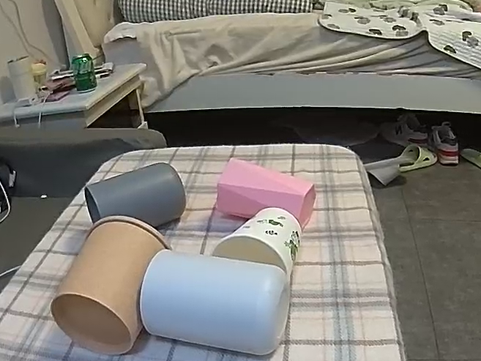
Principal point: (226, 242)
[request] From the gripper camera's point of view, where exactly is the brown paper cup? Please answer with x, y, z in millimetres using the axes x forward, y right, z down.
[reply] [325, -99, 46]
